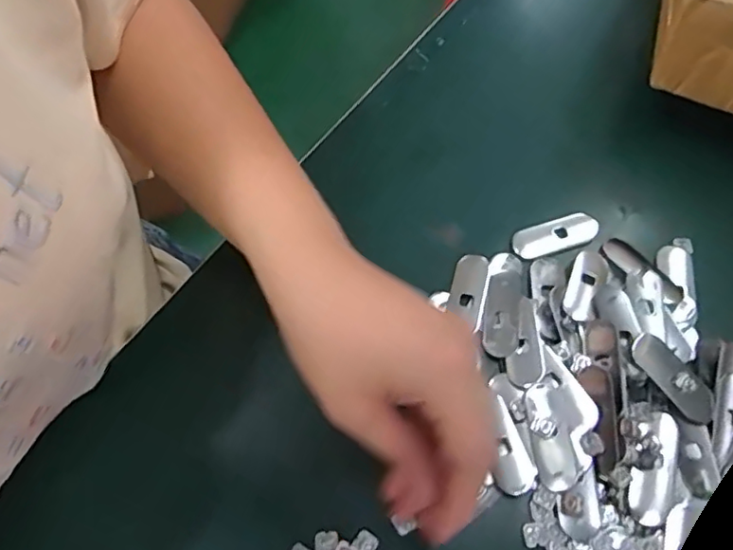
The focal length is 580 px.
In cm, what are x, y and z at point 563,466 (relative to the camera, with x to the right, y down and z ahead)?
(9.4, 9.1, 27.9)

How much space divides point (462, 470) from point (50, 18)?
0.235 meters

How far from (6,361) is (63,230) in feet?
0.171

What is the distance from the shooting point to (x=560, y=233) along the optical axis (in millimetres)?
338

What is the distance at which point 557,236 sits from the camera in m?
0.337

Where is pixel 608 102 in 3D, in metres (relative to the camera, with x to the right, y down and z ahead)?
(0.163, -0.116, 0.393)

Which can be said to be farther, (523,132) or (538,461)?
(523,132)

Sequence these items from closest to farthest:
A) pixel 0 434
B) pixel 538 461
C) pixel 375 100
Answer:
pixel 0 434
pixel 538 461
pixel 375 100

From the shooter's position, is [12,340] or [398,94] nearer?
[12,340]

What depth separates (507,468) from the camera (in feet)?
0.919

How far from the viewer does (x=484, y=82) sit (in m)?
0.398

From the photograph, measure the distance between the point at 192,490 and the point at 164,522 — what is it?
1.9 cm

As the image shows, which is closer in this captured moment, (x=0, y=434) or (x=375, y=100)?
(x=0, y=434)

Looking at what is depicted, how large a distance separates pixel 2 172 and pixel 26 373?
3.28 inches

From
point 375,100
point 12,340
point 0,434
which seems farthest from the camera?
point 375,100

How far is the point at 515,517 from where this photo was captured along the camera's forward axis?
27.4 centimetres

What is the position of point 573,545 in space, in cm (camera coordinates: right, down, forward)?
(9.4, 12.3, 26.6)

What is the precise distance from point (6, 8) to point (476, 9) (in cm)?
32.6

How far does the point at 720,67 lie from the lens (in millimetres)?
315

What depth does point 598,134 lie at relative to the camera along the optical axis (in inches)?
15.15

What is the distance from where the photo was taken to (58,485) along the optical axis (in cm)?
29.0

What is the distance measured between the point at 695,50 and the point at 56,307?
0.337 meters

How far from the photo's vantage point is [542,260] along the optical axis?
13.08 inches
